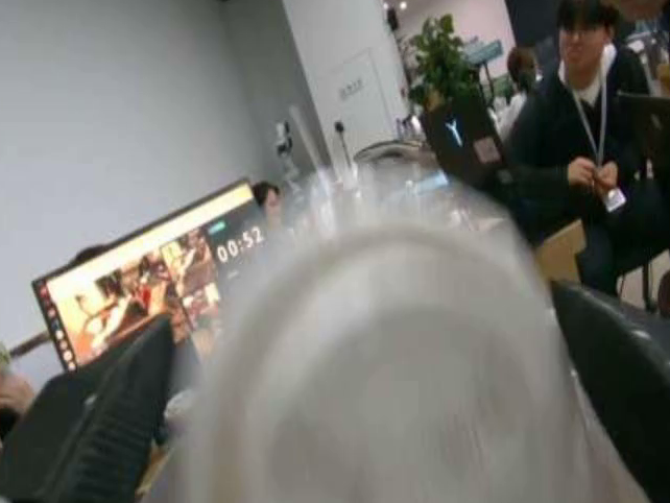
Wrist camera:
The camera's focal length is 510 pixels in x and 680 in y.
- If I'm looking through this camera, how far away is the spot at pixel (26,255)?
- 2732 mm from the camera.
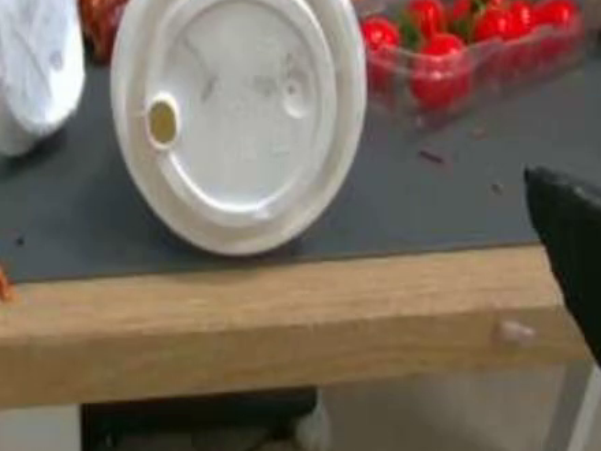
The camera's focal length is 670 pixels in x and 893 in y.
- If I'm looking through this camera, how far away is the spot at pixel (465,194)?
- 307 mm from the camera.
